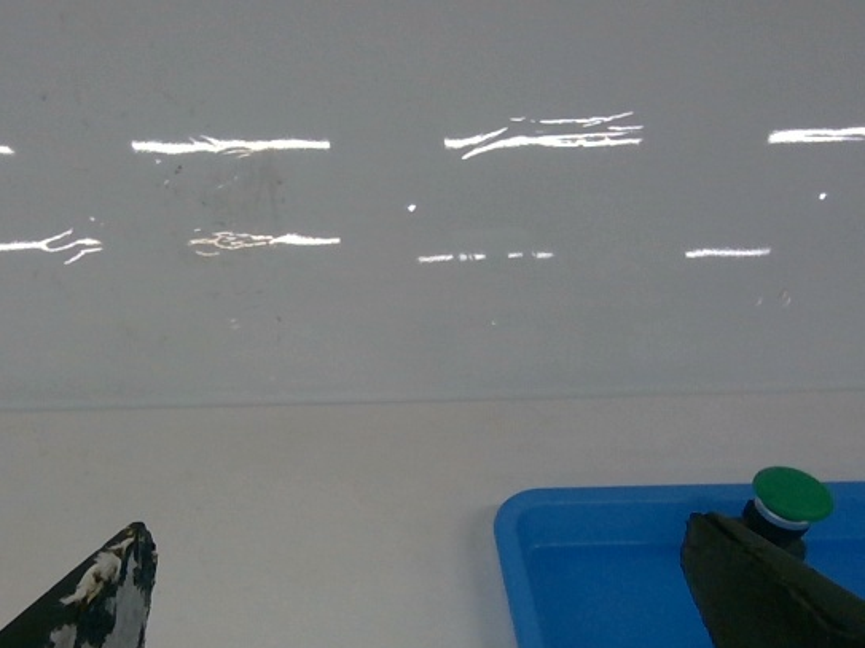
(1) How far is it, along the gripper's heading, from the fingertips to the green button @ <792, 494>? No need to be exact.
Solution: Around 8in to go.
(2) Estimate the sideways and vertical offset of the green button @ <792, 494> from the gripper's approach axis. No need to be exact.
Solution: It's 9in to the right and 6in down.
